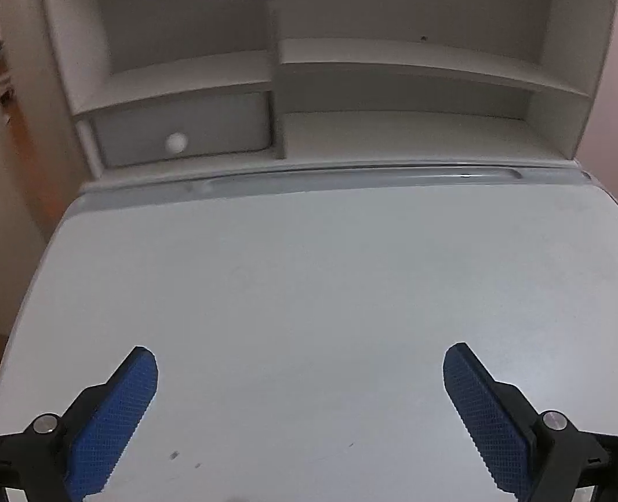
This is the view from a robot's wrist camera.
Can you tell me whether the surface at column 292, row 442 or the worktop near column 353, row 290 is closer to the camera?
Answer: The surface at column 292, row 442, by the look of it.
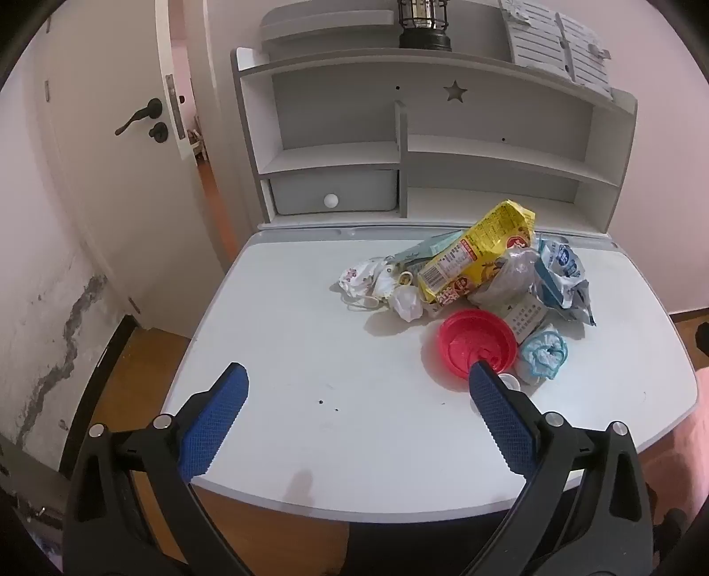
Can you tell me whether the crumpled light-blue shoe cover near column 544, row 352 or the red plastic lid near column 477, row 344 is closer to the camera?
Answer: The crumpled light-blue shoe cover, by the look of it.
